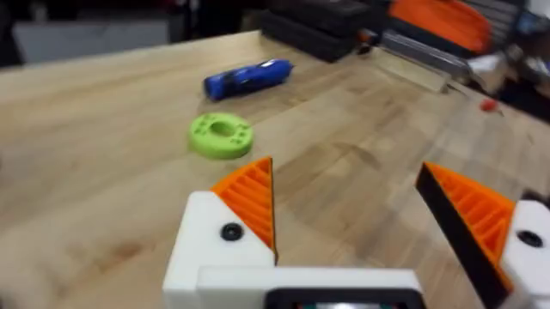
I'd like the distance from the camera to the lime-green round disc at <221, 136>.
46.5 centimetres
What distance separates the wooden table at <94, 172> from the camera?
36.3 centimetres
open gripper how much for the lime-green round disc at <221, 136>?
8.9 centimetres
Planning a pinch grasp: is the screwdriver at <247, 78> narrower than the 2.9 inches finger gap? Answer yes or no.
yes
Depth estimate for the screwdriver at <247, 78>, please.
56.0 centimetres
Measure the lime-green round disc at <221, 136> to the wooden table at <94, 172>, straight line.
17.2 centimetres
